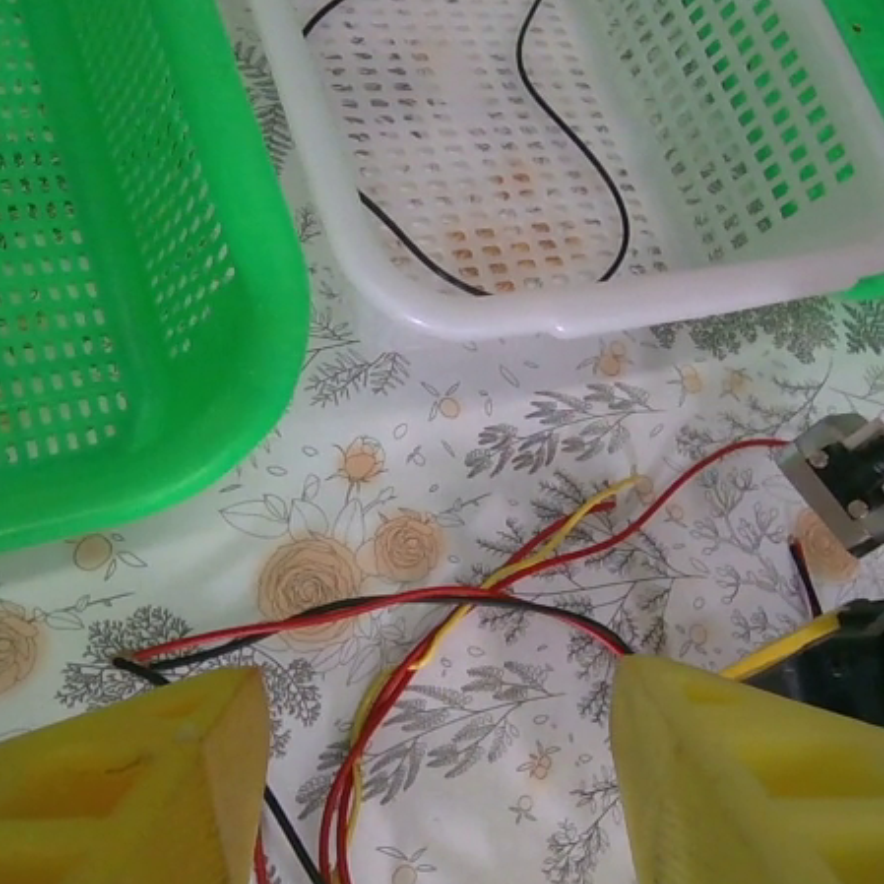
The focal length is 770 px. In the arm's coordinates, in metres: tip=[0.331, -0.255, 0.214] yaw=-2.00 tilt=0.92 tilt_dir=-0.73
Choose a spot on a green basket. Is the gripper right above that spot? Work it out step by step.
Green basket: at (50, 308)
Going straight down, the gripper lands at: (234, 736)
Error right in the picture ≈ -0.082 m
Error up in the picture ≈ 0.147 m
Picture right, in the arm's axes = (cos(yaw), sin(yaw)) = (cos(-2.00), sin(-2.00)) = (-0.416, -0.909)
Picture up, in the arm's axes = (-sin(yaw), cos(yaw)) = (0.909, -0.416)
Move = error right × picture right + error up × picture up = -0.082 × (-0.416, -0.909) + 0.147 × (0.909, -0.416) = (0.168, 0.013) m
Goal = tip + move = (0.331, -0.255) + (0.168, 0.013) = (0.499, -0.242) m
Distance to move = √(0.168² + 0.013²) = 0.169 m
Lined up (within 0.02 m)? 0.169 ≥ 0.02, so no
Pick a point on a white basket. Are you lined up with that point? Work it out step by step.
White basket: at (692, 62)
Going straight down, the gripper lands at: (234, 736)
Error right in the picture ≈ 0.196 m
Error up in the picture ≈ 0.319 m
Picture right, in the arm's axes = (cos(yaw), sin(yaw)) = (cos(-2.00), sin(-2.00)) = (-0.416, -0.909)
Picture up, in the arm's axes = (-sin(yaw), cos(yaw)) = (0.909, -0.416)
Move = error right × picture right + error up × picture up = 0.196 × (-0.416, -0.909) + 0.319 × (0.909, -0.416) = (0.208, -0.311) m
Goal = tip + move = (0.331, -0.255) + (0.208, -0.311) = (0.539, -0.566) m
Distance to move = √(0.208² + (-0.311)²) = 0.374 m
Lined up (within 0.02 m)? 0.374 ≥ 0.02, so no
